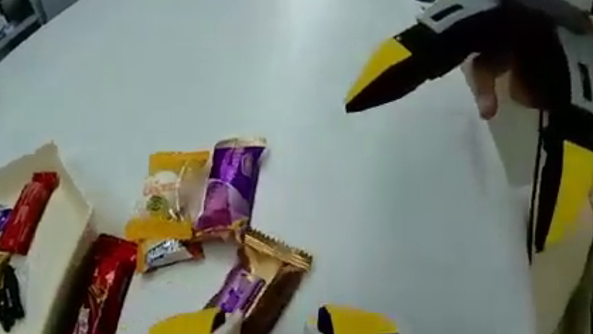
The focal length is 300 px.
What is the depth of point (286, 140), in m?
0.222
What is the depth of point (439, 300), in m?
0.136
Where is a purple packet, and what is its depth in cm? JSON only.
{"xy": [231, 183], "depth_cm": 18.2}
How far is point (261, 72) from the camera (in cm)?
28.6
